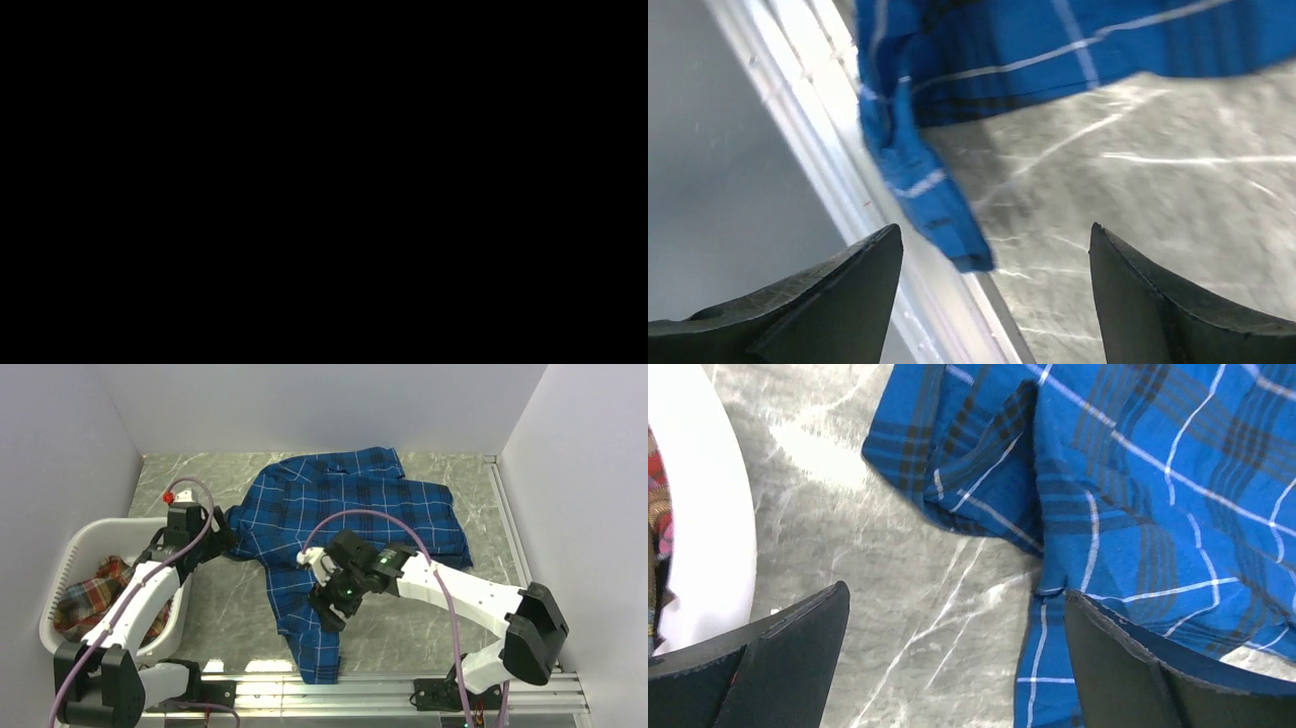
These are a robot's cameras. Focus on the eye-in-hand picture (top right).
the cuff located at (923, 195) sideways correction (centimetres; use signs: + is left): 2.9
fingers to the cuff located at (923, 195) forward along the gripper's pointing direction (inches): 0.9
